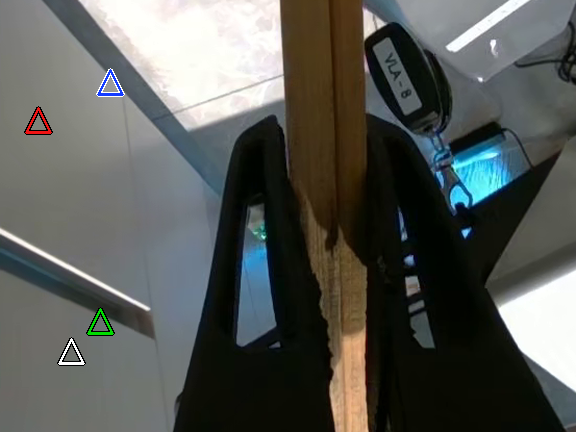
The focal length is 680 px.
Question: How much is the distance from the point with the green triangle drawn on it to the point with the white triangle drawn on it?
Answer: 6.9 centimeters

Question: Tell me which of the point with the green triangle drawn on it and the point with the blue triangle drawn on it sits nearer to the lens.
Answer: the point with the green triangle drawn on it

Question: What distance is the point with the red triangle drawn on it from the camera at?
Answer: 66.4 centimeters

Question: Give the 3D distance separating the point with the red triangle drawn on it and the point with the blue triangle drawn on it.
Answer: 26.0 centimeters

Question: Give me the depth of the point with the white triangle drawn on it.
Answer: 58.3 centimeters

